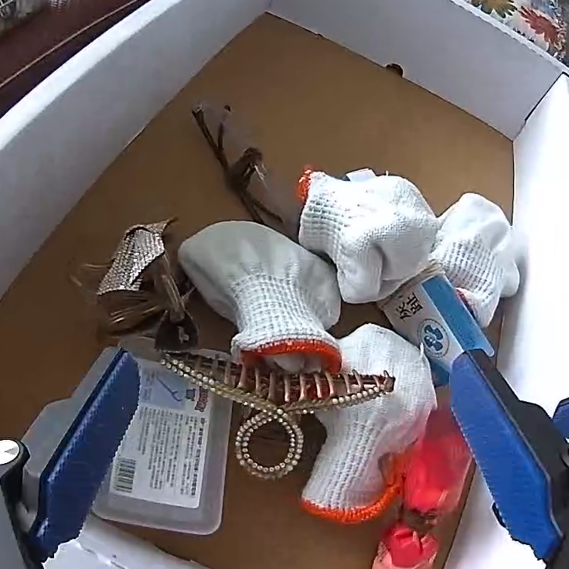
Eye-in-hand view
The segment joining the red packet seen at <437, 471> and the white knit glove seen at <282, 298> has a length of 0.118 m.
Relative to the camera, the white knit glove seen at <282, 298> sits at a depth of 0.237 m.
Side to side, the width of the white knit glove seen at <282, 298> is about 0.076 m.
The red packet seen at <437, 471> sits 0.204 m from the camera.
